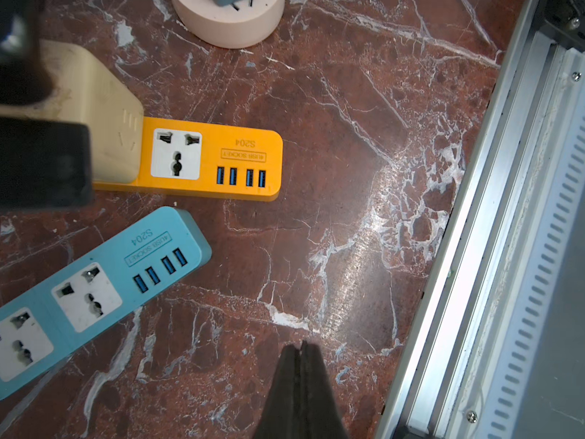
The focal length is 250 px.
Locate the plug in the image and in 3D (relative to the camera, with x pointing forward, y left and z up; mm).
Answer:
(103, 125), at (137, 102, 48)

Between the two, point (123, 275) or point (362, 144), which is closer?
point (123, 275)

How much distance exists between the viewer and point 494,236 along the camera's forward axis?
0.244 metres

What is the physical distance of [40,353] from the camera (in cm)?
16.9

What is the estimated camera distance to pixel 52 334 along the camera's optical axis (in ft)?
0.560

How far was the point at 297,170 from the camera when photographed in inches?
8.90

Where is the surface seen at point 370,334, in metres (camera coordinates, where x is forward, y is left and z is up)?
(0.226, -0.073, -0.100)

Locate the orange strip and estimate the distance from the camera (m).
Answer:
(217, 159), 0.189 m

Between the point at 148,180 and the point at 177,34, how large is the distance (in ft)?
0.432

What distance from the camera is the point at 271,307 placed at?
0.217 meters

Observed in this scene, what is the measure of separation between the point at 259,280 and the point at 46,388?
0.176 meters

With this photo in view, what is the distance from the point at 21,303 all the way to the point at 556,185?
47.8 cm

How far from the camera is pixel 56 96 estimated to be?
12.1 centimetres

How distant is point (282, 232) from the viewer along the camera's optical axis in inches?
8.72

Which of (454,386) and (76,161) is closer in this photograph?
(76,161)

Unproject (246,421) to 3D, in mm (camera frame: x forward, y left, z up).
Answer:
(210, 39, -161)

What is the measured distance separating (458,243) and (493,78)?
0.171m

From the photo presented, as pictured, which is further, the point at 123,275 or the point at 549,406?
the point at 549,406

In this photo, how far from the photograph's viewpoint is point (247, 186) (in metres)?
0.191
